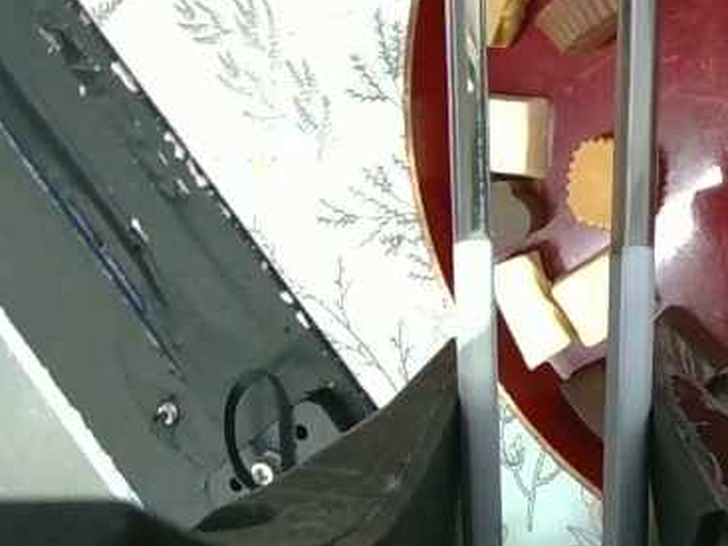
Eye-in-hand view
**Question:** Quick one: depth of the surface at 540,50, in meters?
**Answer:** Estimated at 0.274m.

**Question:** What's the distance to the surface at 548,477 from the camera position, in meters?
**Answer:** Close to 0.305m.

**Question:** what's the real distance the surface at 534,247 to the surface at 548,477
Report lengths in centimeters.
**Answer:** They're about 8.5cm apart.

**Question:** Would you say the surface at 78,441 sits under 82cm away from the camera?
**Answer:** Yep.

